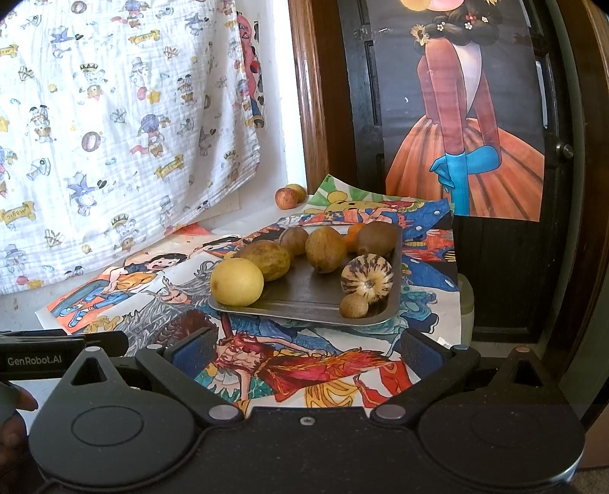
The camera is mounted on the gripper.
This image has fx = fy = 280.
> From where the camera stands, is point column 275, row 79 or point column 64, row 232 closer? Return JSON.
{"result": "point column 64, row 232"}
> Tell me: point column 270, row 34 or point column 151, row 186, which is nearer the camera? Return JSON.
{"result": "point column 151, row 186"}
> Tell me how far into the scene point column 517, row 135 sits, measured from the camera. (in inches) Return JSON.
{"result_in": 27.4}
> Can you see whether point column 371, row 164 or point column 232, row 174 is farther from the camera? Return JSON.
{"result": "point column 371, row 164"}
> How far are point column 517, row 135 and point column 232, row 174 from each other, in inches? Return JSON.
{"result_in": 36.0}
